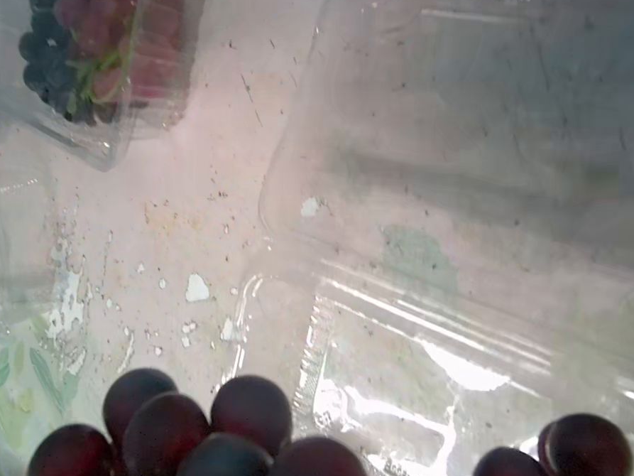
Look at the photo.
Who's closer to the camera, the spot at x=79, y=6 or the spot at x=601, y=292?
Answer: The spot at x=601, y=292.
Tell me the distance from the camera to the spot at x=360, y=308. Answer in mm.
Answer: About 255mm.
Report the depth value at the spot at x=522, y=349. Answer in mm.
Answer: About 222mm.
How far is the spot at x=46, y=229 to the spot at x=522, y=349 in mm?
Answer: About 352mm.
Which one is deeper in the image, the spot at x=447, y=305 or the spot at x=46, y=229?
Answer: The spot at x=46, y=229.
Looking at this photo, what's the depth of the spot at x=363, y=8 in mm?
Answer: About 232mm.
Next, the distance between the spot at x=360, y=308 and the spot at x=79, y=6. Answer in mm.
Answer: About 210mm.
